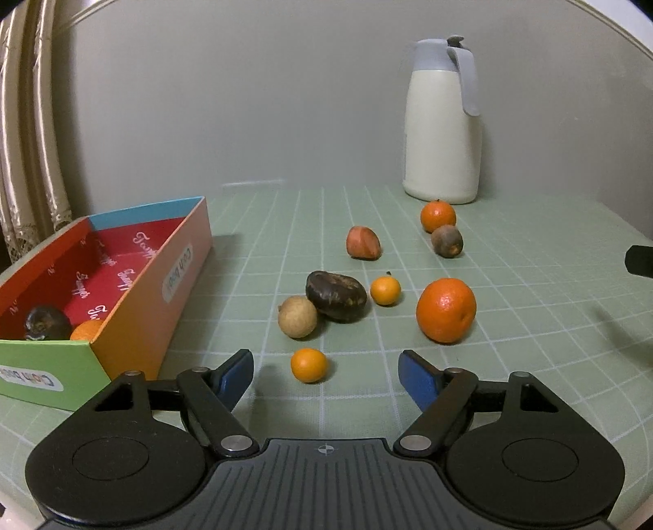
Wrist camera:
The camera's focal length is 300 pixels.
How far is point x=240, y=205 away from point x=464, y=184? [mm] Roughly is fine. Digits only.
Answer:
349
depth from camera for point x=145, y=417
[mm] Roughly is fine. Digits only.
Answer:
63
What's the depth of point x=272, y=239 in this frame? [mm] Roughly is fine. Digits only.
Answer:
335
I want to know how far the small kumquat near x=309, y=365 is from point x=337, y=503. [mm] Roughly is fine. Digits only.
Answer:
112
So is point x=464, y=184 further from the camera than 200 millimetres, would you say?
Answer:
Yes
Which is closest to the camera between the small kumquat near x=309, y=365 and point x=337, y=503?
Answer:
point x=337, y=503
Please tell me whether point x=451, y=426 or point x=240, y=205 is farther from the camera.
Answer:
point x=240, y=205
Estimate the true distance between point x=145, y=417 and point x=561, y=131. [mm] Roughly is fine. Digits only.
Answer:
779
